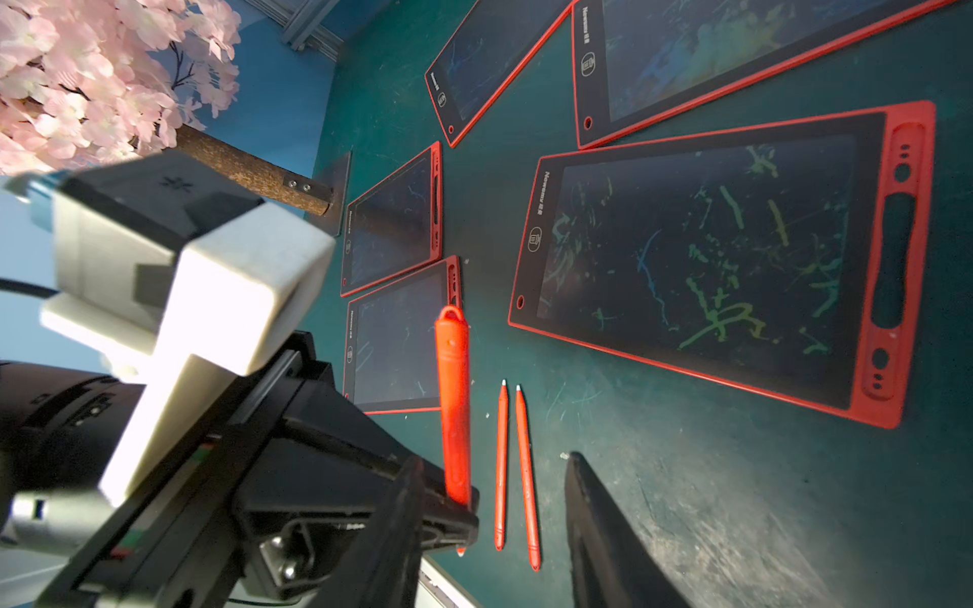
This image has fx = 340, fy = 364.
[INFO] offset from gripper axis to the writing tablet located at 724,256 (cm; use signs: + is right and up): (14.1, 1.1)
[INFO] remaining gripper advance to the writing tablet located at 724,256 (cm): 12.8
[INFO] the red stylus located at 504,402 forward offset from fingertips along the gripper's pointing direction (cm): 15.4
[INFO] the red stylus located at 504,402 lateral side vs the fingertips: right
